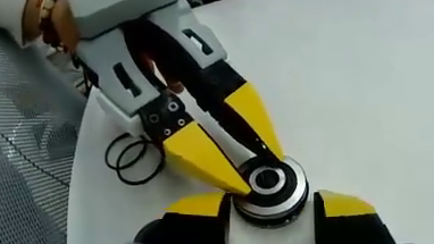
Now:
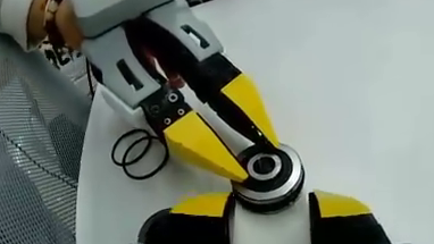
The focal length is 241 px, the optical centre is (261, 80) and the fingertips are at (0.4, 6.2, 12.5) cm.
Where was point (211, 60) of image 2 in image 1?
[215, 68]
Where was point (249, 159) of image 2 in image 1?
[251, 172]
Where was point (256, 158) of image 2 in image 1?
[258, 171]
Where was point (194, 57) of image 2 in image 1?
[197, 63]
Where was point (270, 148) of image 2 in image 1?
[275, 161]
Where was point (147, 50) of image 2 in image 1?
[146, 54]
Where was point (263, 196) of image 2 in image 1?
[265, 211]
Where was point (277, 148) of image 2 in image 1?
[282, 161]
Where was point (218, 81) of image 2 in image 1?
[222, 90]
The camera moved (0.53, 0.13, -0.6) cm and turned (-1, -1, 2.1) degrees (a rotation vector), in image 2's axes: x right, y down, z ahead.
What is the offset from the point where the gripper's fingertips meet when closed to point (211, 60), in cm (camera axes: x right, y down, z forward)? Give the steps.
Match in image 1: (215, 68)
Lens distortion: small
Without the rotation = (215, 68) rotated by (1, 1, -2.1) degrees = (219, 65)
Shift in x = 219 − 211 = 8 px, too small to triangulate
Depth ≈ 14.9 cm
Right of the camera = (x − centre x) × depth ÷ focal length = (211 − 261) × 14.9 ÷ 241 = -3.1 cm
Down from the camera = (y − centre y) × depth ÷ focal length = (60 − 80) × 14.9 ÷ 241 = -1.2 cm
Offset = (right, down, depth) − fingertips = (-3.1, -1.2, 14.9) − (0.4, 6.2, 12.5) = (-3.5, -7.4, 2.4) cm
Between the fingers? no
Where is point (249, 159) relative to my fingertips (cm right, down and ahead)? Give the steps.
Match in image 1: (251, 172)
Lens distortion: small
Without the rotation = (251, 172) rotated by (1, 1, -2.1) degrees = (259, 167)
Shift in x = 259 − 249 = 10 px
Pixels from centre = 259 − 261 = -2 px
Depth = (focal length × move right − pixels from centre × move ahead) ÷ shift = (241 × 0.53 − (-2) × (-0.6)) ÷ 10 = (127.73 − 1.2) ÷ 10 = 126.53 ÷ 10 = 12.7 cm
Right of the camera ≈ -0.6 cm
Down from the camera ≈ 4.4 cm
Offset = (right, down, depth) − fingertips = (-0.6, 4.4, 12.7) − (0.4, 6.2, 12.5) = (-1.0, -1.8, 0.2) cm
Between the fingers? no
